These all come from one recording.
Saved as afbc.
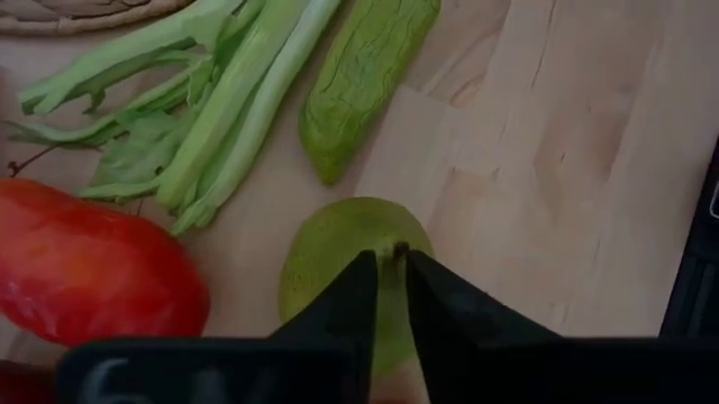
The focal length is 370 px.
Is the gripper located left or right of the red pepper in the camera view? right
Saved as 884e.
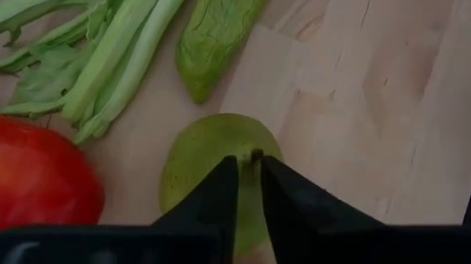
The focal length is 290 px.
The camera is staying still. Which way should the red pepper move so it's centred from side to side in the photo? right
